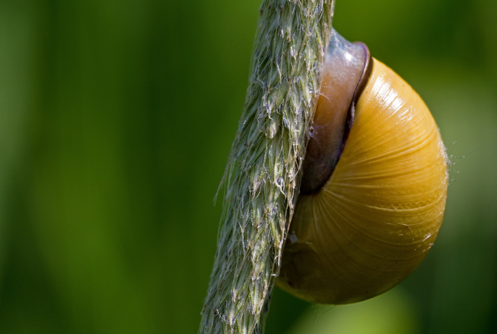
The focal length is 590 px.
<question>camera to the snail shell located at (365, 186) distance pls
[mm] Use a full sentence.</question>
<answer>In camera coordinates, the snail shell located at (365, 186) has a depth of 46 mm.</answer>
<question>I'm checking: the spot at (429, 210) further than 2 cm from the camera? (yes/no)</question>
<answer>yes</answer>
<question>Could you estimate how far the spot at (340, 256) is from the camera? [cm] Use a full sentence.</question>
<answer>Relative to the camera, the spot at (340, 256) sits at a depth of 4.7 cm.</answer>
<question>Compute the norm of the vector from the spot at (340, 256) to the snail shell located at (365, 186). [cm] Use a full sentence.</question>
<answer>Between the spot at (340, 256) and the snail shell located at (365, 186), the distance is 0.6 cm.</answer>
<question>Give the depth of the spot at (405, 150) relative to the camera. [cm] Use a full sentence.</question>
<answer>Seen from the camera, the spot at (405, 150) lies at a depth of 4.6 cm.</answer>
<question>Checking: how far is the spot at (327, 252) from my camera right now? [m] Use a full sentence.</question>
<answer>Looking through the camera, the spot at (327, 252) is about 0.047 m away.</answer>
